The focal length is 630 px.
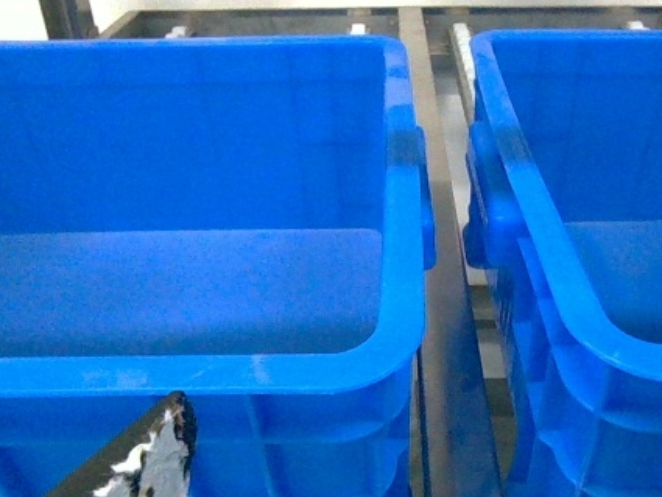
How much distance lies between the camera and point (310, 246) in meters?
0.50

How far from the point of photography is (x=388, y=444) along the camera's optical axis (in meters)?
0.22

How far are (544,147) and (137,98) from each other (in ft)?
0.96

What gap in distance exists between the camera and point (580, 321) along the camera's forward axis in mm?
184

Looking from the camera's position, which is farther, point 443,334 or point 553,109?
point 553,109

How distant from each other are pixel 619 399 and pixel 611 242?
32.2cm

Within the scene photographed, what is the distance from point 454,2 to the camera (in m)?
0.99

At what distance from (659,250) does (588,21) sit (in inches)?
25.60

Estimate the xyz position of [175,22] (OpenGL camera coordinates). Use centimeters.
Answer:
(-23.9, 35.1, -103.1)

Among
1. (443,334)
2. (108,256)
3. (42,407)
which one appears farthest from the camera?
(108,256)

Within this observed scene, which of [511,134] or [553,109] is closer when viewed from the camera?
[511,134]

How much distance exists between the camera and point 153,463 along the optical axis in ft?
0.28

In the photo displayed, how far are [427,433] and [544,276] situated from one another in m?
0.15

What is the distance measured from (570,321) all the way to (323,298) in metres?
0.28

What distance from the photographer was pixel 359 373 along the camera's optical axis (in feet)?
0.58

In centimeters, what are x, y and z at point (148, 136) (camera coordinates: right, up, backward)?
(-13.1, 8.1, -48.2)

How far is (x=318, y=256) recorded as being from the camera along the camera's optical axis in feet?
1.61

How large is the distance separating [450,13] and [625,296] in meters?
0.70

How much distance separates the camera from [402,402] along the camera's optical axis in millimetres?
201

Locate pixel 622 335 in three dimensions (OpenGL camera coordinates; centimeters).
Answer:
(8.6, -2.6, -17.7)

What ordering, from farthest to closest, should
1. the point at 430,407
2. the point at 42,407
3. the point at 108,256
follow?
the point at 108,256
the point at 430,407
the point at 42,407

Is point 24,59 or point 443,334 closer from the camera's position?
point 443,334

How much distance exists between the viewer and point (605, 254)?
463mm
